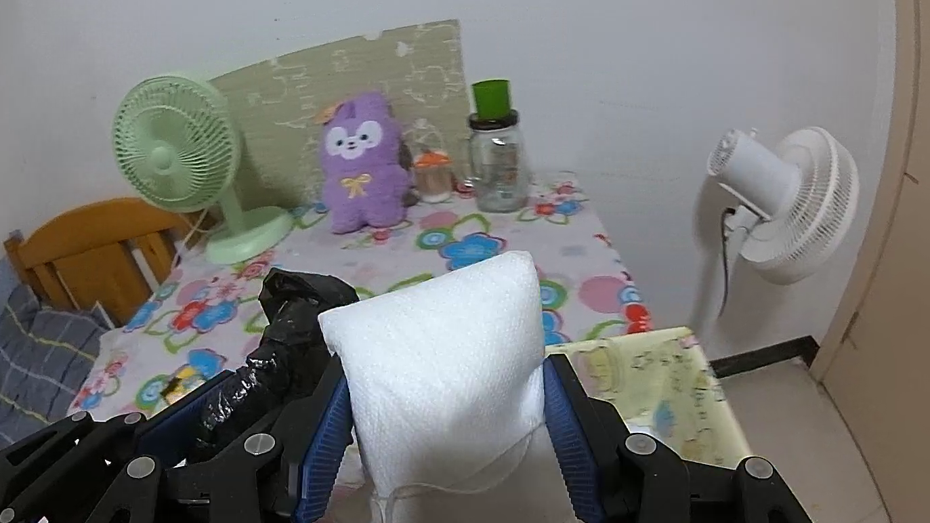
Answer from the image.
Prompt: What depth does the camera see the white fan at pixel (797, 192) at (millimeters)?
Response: Depth: 492 mm.

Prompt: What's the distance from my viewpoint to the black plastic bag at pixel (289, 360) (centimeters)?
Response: The black plastic bag at pixel (289, 360) sits about 12.9 cm away.

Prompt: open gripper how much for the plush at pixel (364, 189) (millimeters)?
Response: I'd say 119 mm.

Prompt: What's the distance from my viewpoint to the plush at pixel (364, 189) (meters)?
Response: The plush at pixel (364, 189) sits about 0.599 m away.

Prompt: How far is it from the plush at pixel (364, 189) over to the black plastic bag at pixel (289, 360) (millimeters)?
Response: Roughly 494 mm in a straight line.

